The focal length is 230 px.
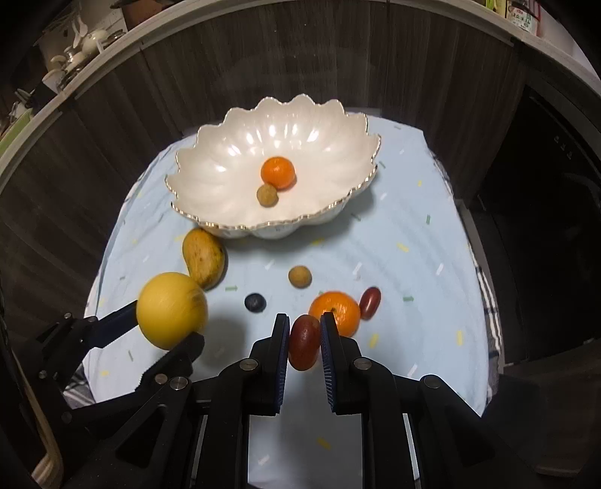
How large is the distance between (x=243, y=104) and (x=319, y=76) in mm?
206

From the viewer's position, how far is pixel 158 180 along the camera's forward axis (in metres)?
0.355

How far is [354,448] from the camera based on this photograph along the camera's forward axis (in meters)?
0.154

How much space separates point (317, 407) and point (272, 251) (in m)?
0.172

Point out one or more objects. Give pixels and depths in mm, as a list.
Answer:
- soft red grape (304, 347): 110 mm

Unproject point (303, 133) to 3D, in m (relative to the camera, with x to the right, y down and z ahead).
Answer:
(-0.001, -0.203, 0.337)

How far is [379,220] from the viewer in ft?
0.868

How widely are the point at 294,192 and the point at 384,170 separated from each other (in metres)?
0.134

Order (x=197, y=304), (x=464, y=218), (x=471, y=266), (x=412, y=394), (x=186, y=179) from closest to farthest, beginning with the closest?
(x=412, y=394)
(x=197, y=304)
(x=471, y=266)
(x=186, y=179)
(x=464, y=218)

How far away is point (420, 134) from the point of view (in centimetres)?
32.6

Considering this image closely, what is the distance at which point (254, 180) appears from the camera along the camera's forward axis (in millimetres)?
315

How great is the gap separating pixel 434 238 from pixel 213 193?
0.975 feet

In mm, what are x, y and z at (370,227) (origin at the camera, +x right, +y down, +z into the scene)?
(77, -37, 261)

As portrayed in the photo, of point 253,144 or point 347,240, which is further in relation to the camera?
point 253,144

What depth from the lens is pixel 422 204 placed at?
26.5 cm

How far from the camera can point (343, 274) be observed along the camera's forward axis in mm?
239

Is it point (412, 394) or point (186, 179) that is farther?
point (186, 179)

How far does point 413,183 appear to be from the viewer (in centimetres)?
28.3
